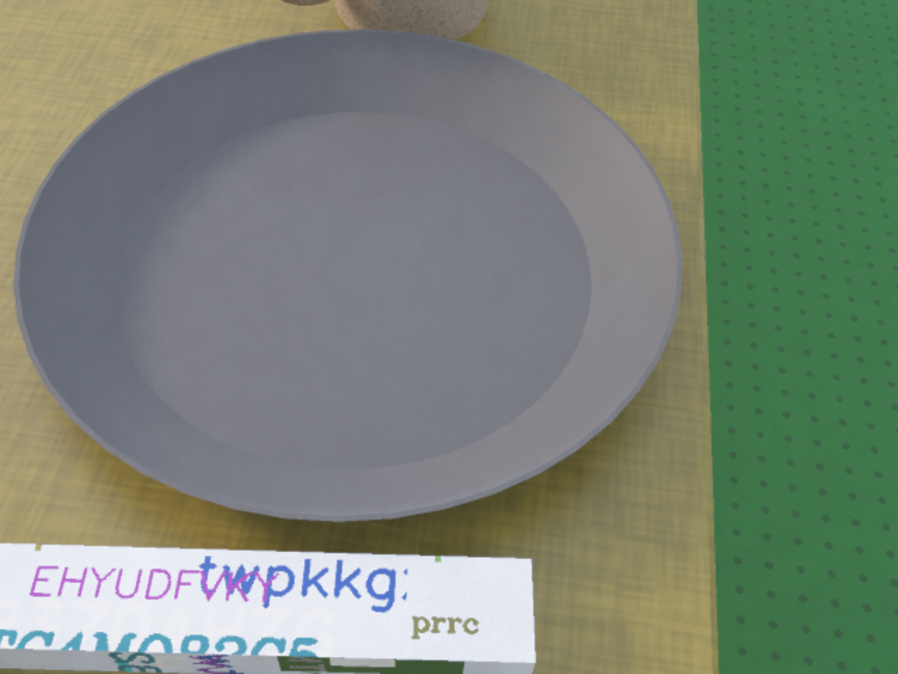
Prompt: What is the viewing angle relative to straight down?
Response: 38°

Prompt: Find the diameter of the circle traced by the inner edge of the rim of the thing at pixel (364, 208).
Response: 184 mm

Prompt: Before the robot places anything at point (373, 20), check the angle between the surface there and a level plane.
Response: 84°

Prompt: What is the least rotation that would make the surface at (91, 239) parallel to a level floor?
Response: 34°

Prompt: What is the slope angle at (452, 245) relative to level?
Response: 0°

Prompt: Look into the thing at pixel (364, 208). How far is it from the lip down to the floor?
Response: 17 mm

